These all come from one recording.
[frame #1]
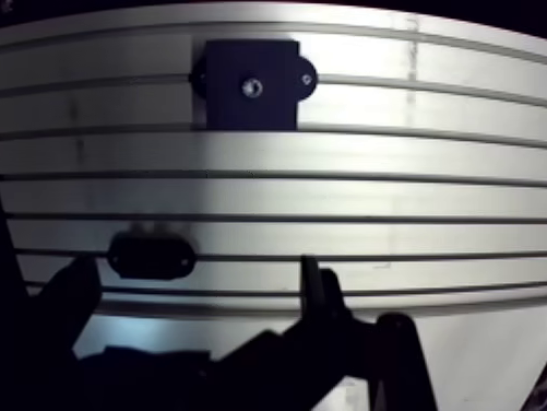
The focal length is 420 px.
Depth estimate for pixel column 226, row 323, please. 49.2 centimetres
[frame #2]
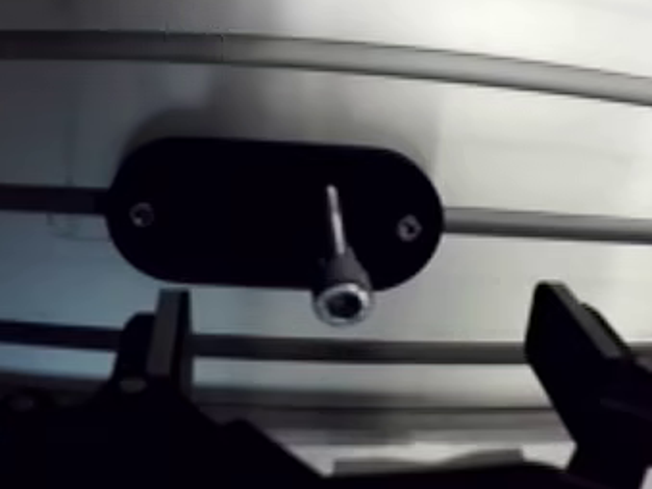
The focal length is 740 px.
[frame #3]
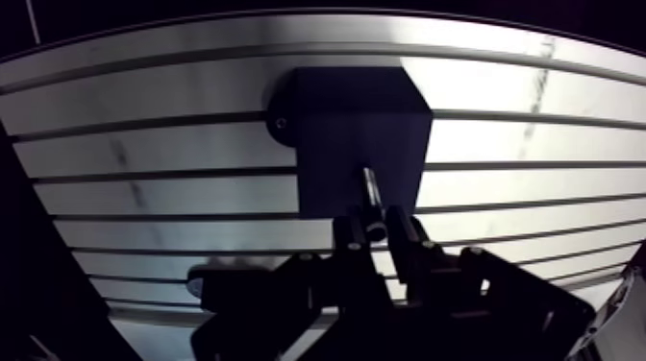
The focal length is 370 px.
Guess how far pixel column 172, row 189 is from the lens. 30.4 centimetres
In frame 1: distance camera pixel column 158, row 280 45.8 centimetres
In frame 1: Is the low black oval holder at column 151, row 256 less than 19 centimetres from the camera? no
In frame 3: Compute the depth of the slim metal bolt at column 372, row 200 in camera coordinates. 18.4 centimetres
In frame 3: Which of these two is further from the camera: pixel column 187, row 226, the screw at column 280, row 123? pixel column 187, row 226
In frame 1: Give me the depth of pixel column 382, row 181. 43.5 centimetres
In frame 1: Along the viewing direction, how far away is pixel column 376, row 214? 45.0 centimetres
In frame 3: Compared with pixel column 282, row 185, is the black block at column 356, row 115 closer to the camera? yes
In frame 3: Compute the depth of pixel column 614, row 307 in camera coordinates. 46.9 centimetres
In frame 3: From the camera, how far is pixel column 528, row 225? 34.7 centimetres
